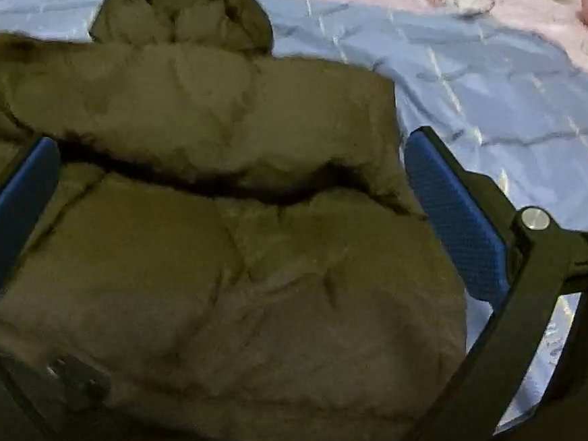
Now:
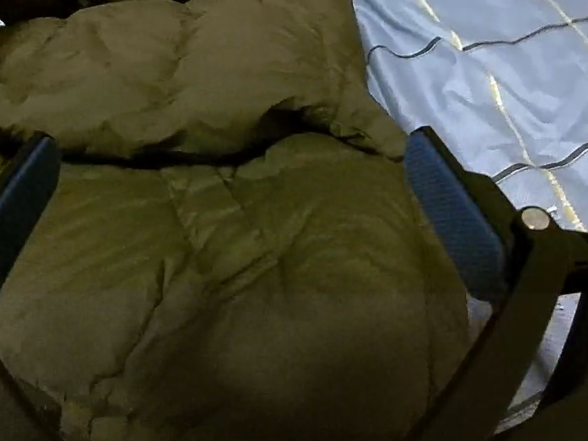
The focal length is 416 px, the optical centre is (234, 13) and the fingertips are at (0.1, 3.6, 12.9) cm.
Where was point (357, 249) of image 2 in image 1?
[388, 279]
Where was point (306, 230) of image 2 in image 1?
[346, 262]
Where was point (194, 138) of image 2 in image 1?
[256, 175]
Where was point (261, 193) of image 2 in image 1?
[308, 229]
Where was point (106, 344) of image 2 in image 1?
[167, 329]
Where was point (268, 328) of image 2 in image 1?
[310, 328]
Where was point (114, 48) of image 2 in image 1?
[189, 85]
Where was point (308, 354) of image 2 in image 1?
[339, 352]
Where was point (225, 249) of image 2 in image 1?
[275, 267]
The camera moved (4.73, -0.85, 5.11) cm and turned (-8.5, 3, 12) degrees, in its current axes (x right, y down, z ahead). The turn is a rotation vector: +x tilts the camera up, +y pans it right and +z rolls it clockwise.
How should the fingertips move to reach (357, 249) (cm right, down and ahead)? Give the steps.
In image 1: (388, 279)
Lens distortion: too large to triangulate
Depth ≈ 16.1 cm
Right of the camera ≈ 5.6 cm
Down from the camera ≈ 10.8 cm
From the fingertips = (right, down, depth) - fingertips = (5.6, 10.8, 16.1) - (0.1, 3.6, 12.9) = (5.5, 7.2, 3.2) cm
Between the fingers? no
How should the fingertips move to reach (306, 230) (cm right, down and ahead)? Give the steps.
In image 1: (346, 262)
Lens distortion: too large to triangulate
Depth ≈ 18.4 cm
Right of the camera ≈ 3.6 cm
Down from the camera ≈ 10.8 cm
From the fingertips = (right, down, depth) - fingertips = (3.6, 10.8, 18.4) - (0.1, 3.6, 12.9) = (3.5, 7.2, 5.5) cm
Between the fingers? no
